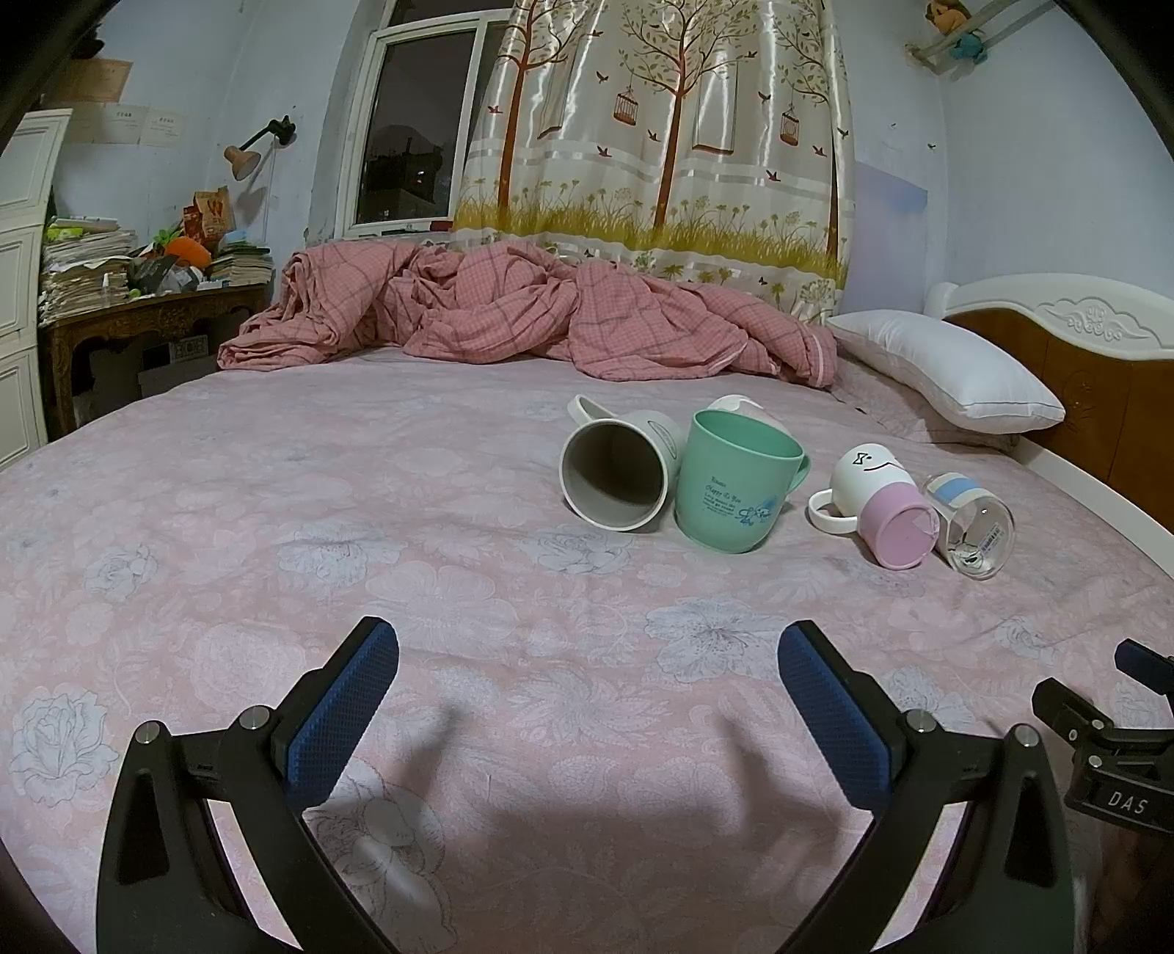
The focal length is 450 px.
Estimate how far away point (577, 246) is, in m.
1.139
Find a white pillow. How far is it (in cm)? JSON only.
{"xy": [907, 343], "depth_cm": 77.5}
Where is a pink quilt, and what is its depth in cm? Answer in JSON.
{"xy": [495, 303], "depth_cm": 89.0}
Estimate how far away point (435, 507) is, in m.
0.323
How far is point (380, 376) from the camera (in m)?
0.716
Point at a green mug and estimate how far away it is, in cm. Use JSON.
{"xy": [739, 468], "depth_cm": 28.9}
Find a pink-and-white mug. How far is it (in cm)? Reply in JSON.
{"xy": [878, 501], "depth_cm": 30.0}
